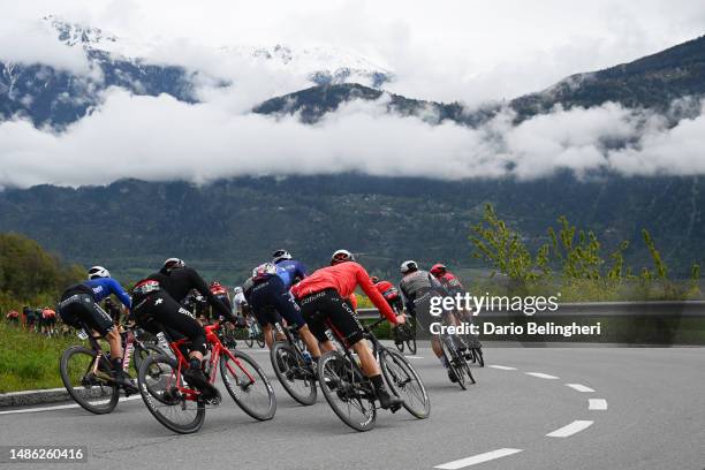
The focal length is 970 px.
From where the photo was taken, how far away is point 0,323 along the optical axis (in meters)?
19.6

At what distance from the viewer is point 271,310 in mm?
12258

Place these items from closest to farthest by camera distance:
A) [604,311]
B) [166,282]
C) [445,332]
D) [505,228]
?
[166,282] → [445,332] → [604,311] → [505,228]

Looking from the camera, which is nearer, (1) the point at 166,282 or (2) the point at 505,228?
(1) the point at 166,282

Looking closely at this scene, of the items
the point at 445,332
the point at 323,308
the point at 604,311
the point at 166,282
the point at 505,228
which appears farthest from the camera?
the point at 505,228

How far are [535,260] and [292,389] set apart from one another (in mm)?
35210

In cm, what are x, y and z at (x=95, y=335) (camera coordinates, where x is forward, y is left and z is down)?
(1093, 290, 114)

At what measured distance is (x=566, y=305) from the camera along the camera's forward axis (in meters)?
21.7

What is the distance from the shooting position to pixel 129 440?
27.2ft

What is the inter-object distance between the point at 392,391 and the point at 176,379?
199 centimetres

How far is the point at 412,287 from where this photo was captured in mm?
13414

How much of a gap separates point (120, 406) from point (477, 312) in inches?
561

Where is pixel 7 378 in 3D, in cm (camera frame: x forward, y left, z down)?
(1177, 419, 174)

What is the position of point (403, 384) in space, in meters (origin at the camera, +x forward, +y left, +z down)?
(9.40, -0.50, 1.45)

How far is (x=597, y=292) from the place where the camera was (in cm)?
2695

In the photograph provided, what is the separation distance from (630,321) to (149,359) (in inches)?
582

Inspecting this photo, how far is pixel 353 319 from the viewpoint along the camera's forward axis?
8.99m

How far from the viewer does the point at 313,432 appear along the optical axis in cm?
863

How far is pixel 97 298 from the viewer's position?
10977 mm

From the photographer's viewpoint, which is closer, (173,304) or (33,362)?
(173,304)

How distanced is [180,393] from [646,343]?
1441 cm

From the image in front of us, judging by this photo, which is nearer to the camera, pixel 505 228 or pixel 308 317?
pixel 308 317

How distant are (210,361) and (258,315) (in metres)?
3.17
